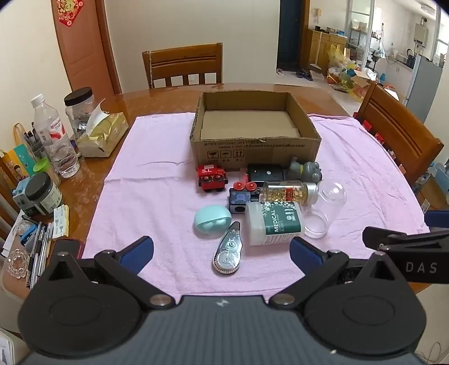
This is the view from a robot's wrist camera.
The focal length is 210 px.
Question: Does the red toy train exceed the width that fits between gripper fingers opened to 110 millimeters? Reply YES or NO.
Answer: NO

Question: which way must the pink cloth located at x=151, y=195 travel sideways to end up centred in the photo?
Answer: right

